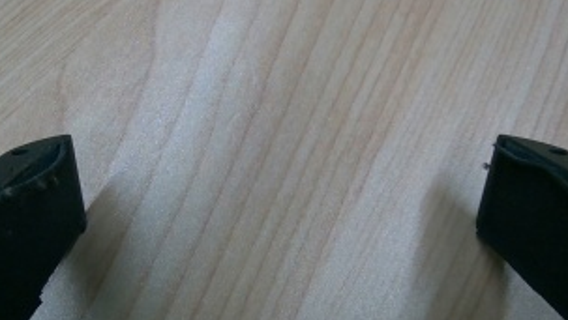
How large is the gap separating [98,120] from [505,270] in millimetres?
104

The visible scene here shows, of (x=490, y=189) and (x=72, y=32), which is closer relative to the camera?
(x=490, y=189)

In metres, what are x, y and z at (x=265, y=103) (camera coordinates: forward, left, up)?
(0.107, 0.005, 0.015)

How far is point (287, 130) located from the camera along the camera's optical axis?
105 mm

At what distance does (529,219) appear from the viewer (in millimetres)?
77

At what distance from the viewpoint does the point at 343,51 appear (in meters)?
0.116

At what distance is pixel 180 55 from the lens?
0.111m

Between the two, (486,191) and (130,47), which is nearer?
(486,191)

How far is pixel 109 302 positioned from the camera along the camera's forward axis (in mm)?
85

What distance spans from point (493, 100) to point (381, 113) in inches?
1.23

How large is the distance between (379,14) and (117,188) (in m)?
0.088

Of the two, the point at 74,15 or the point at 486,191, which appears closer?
the point at 486,191

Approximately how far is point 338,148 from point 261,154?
1.9cm

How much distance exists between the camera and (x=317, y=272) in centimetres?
9.1

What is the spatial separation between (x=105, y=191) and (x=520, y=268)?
0.089 metres

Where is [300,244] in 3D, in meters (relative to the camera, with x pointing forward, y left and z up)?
(0.093, -0.004, -0.019)

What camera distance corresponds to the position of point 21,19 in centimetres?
11.2

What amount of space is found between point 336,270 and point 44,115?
8.3 centimetres

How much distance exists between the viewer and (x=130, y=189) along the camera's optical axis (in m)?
0.095

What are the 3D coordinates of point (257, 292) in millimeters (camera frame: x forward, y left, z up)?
(88, 6, -29)

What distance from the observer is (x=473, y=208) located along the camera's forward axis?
0.100m
